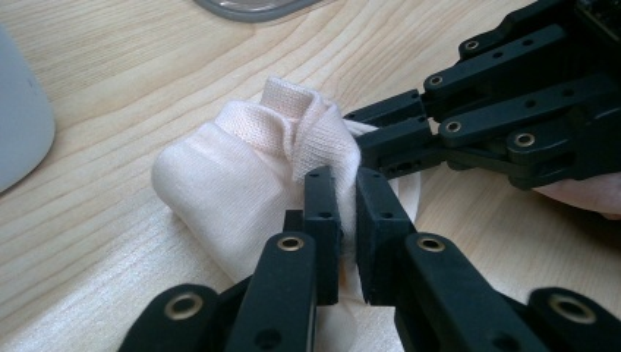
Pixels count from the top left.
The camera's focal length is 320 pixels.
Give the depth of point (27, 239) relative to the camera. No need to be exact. about 11 cm
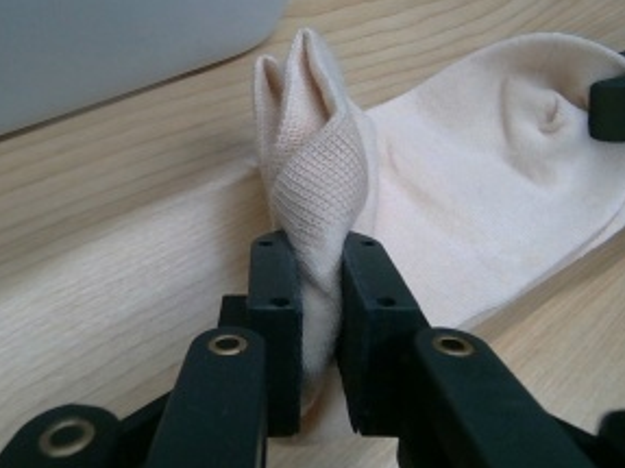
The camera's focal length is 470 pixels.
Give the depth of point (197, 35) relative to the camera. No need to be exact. about 15 cm
